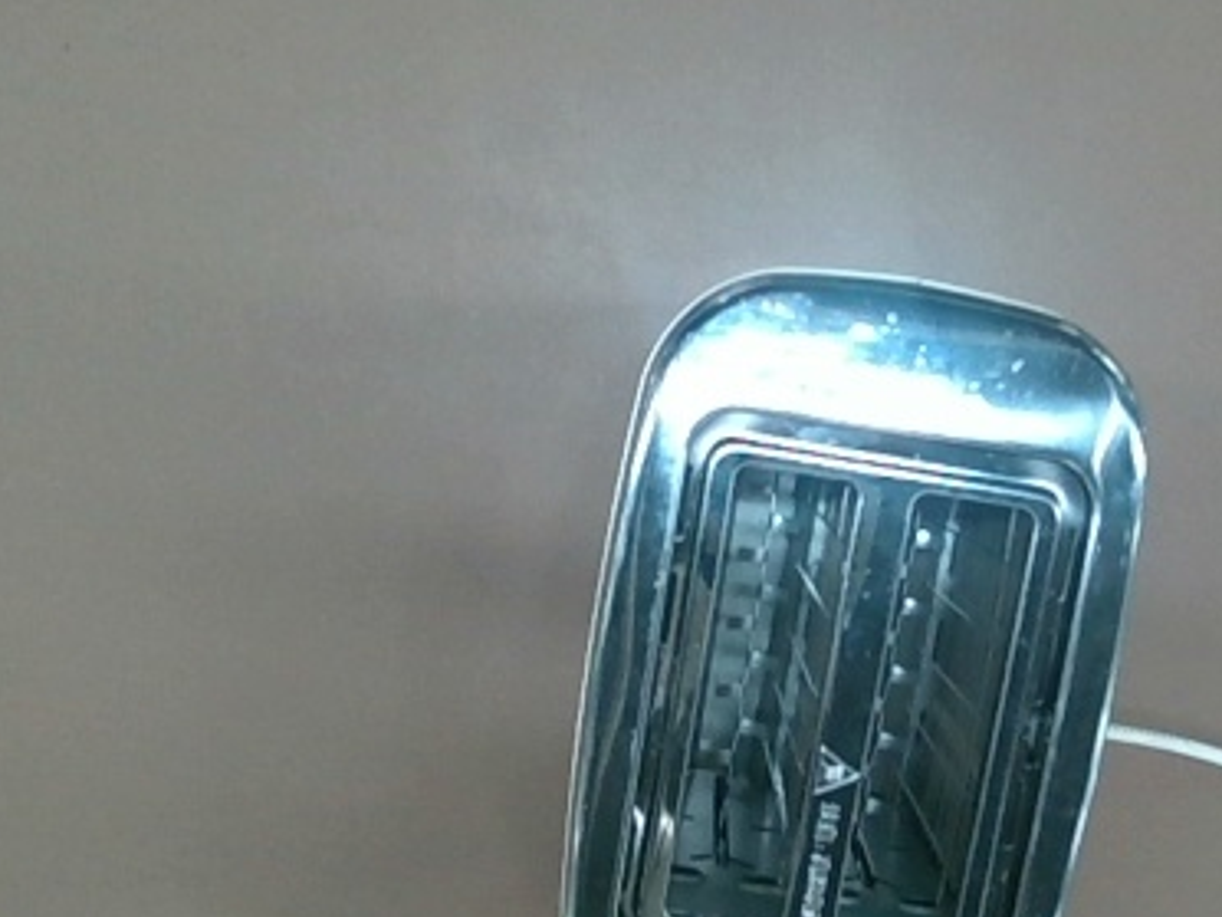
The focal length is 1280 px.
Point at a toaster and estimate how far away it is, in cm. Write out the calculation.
Location: (852, 741)
Edge pixels: (589, 648), (1105, 731)
Apparent span = √((1105 - 589)² + (731 - 648)²) = 523 px
True span ≈ 15.4 cm
Depth = focal length · true span / apparent span = 1280 · 15.4 / 523 = 37.7 cm
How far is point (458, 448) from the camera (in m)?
0.54
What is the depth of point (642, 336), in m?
0.54
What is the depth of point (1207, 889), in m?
0.57
